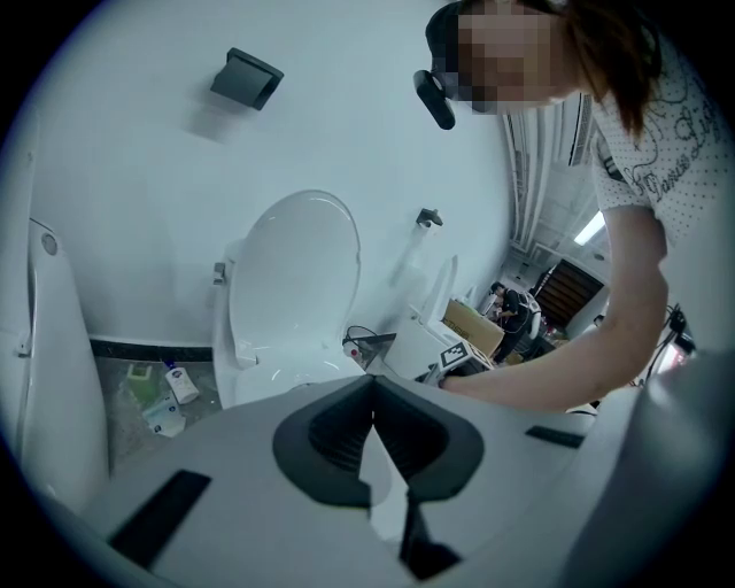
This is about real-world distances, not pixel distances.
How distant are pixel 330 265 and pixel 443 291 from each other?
1.020 m

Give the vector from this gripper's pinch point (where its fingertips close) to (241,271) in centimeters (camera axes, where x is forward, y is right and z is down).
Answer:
(19.9, -26.9, -9.5)

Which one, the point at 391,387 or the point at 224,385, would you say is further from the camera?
the point at 224,385

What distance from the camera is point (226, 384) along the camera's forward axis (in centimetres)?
27.8

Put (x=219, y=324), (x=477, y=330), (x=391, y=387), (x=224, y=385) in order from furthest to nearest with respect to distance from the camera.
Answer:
(x=477, y=330)
(x=219, y=324)
(x=224, y=385)
(x=391, y=387)

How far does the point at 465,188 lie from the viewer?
1206 mm

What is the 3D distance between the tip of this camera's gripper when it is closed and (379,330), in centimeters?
131.3

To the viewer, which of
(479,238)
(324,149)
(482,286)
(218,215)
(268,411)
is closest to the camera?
(268,411)

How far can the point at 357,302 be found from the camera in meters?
1.057

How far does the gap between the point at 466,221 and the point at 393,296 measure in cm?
106.4

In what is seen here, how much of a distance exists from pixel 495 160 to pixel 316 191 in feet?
6.737

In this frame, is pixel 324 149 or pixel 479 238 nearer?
pixel 324 149

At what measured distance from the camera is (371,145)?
60.9 cm

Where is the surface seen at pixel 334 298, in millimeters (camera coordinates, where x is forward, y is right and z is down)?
(513, -102, 18)

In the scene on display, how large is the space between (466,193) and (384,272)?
1.050 meters

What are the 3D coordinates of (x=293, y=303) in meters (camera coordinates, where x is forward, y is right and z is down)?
(0.424, -0.194, 0.030)

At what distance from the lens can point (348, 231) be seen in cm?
47.2

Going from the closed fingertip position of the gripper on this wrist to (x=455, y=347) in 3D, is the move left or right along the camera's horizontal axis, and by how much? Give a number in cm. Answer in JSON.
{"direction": "right", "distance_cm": 15.9}

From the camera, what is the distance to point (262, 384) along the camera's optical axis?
0.958 feet

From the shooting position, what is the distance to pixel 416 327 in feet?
3.725

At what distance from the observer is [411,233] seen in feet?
3.484

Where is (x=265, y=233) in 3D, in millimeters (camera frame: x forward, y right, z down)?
(321, -215, -122)

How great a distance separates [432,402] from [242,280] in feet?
1.277

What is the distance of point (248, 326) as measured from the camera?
13.85 inches

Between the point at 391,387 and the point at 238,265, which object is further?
the point at 238,265

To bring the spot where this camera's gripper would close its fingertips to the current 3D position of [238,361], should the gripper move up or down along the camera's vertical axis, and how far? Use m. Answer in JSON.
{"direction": "down", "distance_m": 0.094}

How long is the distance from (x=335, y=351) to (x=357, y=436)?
1.506ft
